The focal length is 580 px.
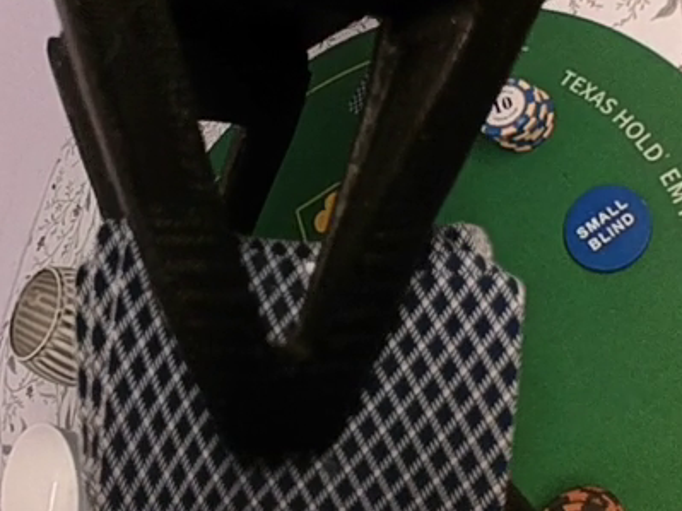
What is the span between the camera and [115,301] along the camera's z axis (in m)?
0.062

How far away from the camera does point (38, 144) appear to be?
668mm

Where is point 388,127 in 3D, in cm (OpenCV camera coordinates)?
(0.6, -1.6, 7.1)

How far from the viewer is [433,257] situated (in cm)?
7.8

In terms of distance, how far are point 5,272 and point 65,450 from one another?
32.3 cm

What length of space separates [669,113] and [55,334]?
0.446 metres

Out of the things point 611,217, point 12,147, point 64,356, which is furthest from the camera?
point 12,147

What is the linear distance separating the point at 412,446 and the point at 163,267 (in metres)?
0.038

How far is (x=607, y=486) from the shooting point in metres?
0.245

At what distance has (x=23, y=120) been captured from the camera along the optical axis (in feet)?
2.120

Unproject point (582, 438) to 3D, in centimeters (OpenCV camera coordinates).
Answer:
(11.7, 9.1, 26.1)

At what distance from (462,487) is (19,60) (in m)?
0.760

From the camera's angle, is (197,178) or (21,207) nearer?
(197,178)

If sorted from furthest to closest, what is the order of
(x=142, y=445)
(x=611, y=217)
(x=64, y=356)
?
(x=64, y=356) > (x=611, y=217) > (x=142, y=445)

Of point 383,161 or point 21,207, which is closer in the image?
point 383,161

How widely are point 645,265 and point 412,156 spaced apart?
0.249m

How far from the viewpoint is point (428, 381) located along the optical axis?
0.074m

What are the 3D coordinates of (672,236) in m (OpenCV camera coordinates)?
(0.170, -0.006, 0.267)

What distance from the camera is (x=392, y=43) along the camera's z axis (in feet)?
0.241

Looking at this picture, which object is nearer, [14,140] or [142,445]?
[142,445]

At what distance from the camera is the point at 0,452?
1.749 feet

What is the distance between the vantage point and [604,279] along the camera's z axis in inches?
11.07

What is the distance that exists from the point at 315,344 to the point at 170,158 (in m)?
0.027
